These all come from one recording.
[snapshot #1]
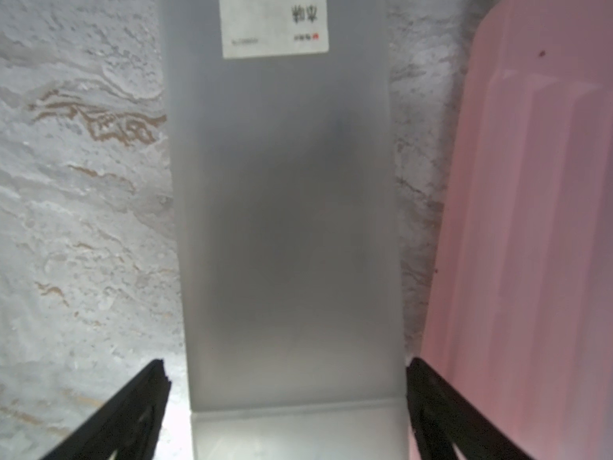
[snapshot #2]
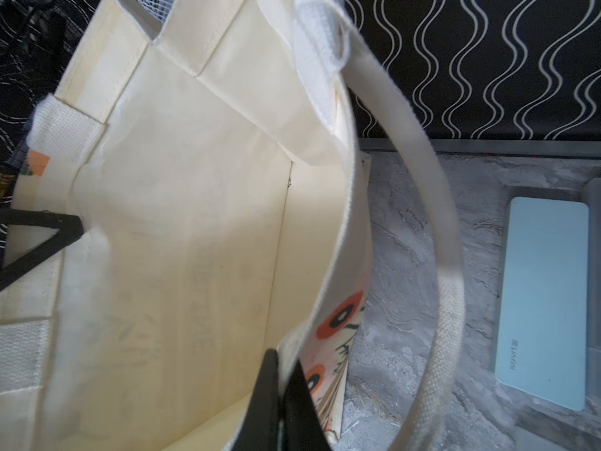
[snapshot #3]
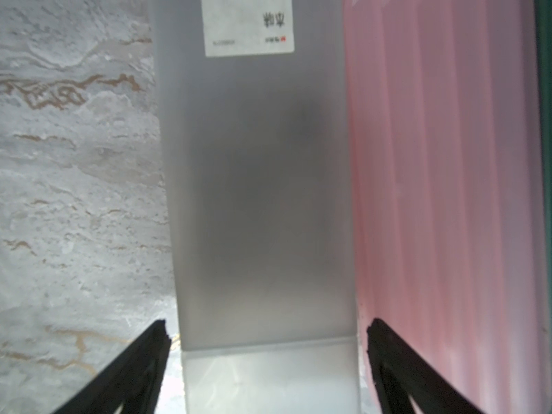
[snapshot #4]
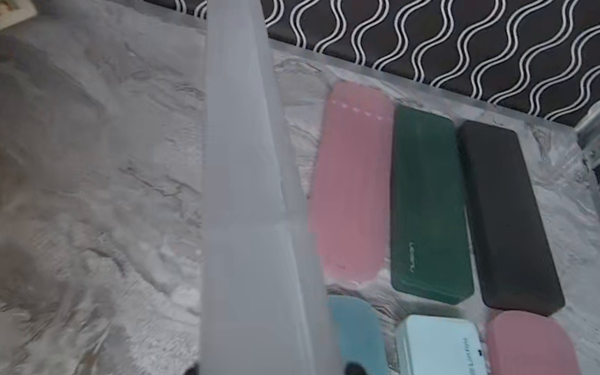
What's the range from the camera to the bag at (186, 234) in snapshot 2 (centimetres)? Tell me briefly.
It's roughly 24.5 centimeters from the lens.
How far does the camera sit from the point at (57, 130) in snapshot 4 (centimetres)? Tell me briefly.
Its depth is about 44.4 centimeters.
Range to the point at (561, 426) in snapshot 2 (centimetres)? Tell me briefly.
Maybe 26.8 centimeters.
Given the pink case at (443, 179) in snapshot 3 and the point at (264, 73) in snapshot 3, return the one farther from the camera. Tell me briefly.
I'd go with the pink case at (443, 179) in snapshot 3.
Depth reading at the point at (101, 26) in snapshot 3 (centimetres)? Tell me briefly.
That's 10.1 centimeters.
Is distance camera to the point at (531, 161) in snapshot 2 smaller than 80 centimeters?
yep
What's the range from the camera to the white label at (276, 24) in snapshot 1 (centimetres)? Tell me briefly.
8.5 centimeters or so.
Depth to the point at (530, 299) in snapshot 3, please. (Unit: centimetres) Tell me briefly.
About 12.2 centimeters from the camera.
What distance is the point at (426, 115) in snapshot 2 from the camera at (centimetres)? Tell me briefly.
It's 39.9 centimeters away.
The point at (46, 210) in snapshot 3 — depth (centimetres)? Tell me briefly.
10.5 centimeters or so.
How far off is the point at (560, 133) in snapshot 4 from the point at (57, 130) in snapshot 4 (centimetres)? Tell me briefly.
They're about 61.6 centimeters apart.
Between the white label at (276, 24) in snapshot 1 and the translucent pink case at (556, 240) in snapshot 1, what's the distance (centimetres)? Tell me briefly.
My estimate is 12.1 centimeters.
